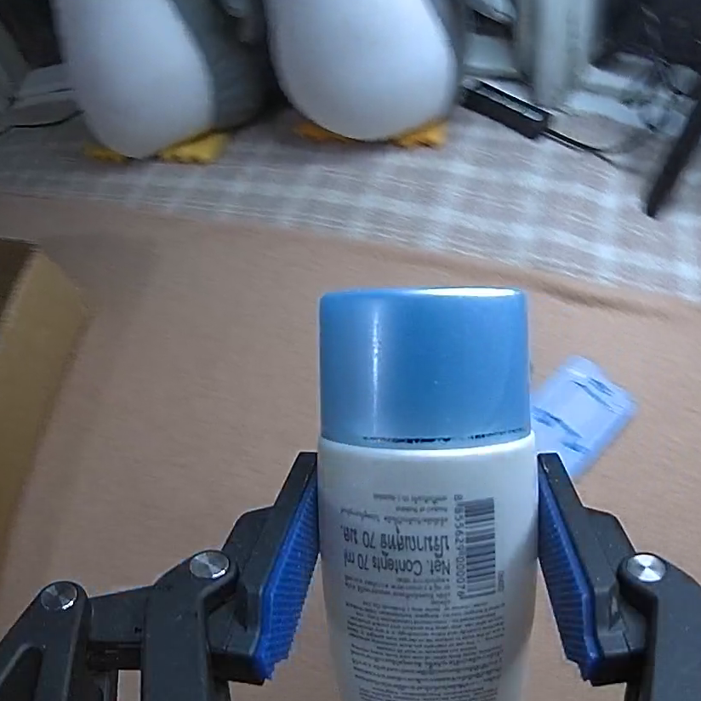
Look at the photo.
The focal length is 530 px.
### Sharing only one half of the picture, left or right, which half would mostly leave out the blue phone stand @ 582,422?
Left

### Sorting detections by x descending, would the tripod leg @ 693,131 come after or before an object sitting exactly at the image centre?
Before

### From the camera's view, which side of the tripod leg @ 693,131 should I push, right or left, to slide it toward the blue cap @ 424,367?
Right

### With a depth crop keeping only points closer than some threshold, which of the tripod leg @ 693,131 or the blue cap @ 424,367 could be kept while the other is removed?
The blue cap

### In the OpenGL convention, where the camera looks down the negative z axis, which object has the more negative z value, the blue cap @ 424,367 or the tripod leg @ 693,131?
The tripod leg

